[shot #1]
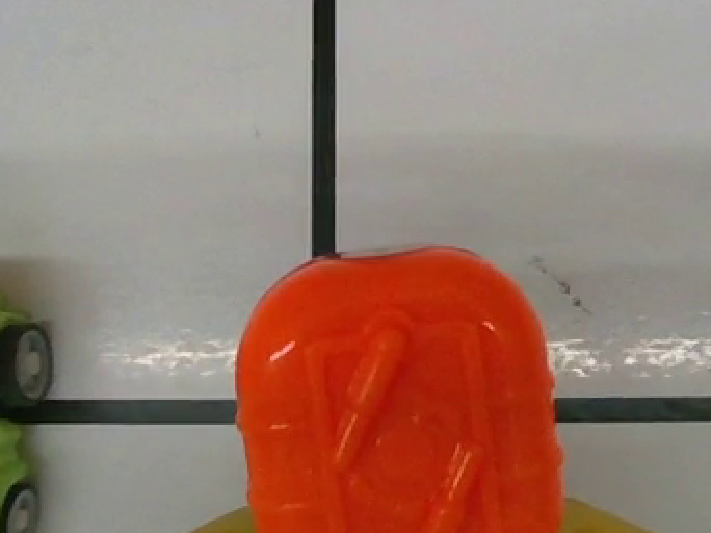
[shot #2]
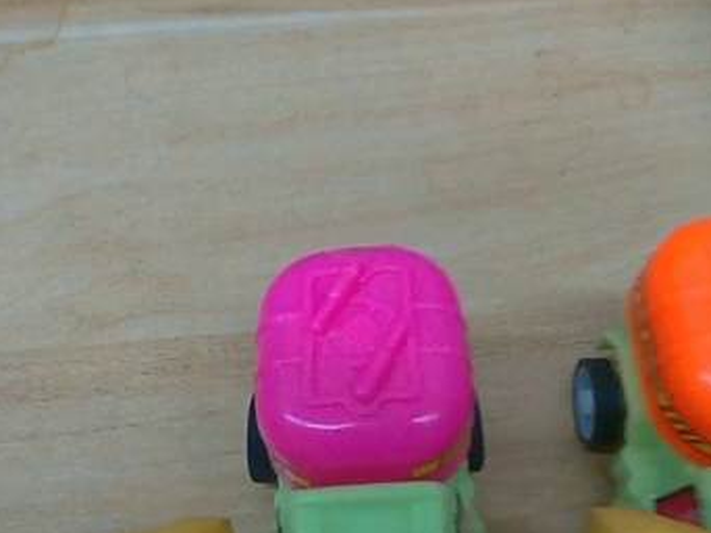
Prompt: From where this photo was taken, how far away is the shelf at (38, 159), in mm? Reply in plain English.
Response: Somewhere near 150 millimeters.

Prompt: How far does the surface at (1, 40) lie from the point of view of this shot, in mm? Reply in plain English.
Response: I'd say 165 millimeters.

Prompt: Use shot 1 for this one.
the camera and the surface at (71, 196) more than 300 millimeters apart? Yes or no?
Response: no

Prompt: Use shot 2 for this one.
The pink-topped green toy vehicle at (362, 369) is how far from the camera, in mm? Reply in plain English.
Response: I'd estimate 92 millimeters.

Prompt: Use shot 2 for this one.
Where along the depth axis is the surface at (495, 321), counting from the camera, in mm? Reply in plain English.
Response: It's 132 millimeters away.

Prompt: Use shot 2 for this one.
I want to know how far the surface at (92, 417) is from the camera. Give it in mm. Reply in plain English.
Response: Depth: 126 millimeters.

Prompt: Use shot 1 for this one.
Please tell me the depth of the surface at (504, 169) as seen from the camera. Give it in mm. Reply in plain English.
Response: 135 millimeters from the camera.

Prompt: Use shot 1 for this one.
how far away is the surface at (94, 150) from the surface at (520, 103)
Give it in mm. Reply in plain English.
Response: Looks like 72 millimeters.

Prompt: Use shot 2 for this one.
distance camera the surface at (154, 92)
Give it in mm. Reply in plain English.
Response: The camera is 158 millimeters from the surface at (154, 92).

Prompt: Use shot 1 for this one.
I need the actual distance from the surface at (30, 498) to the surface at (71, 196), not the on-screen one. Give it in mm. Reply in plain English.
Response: Somewhere around 49 millimeters.

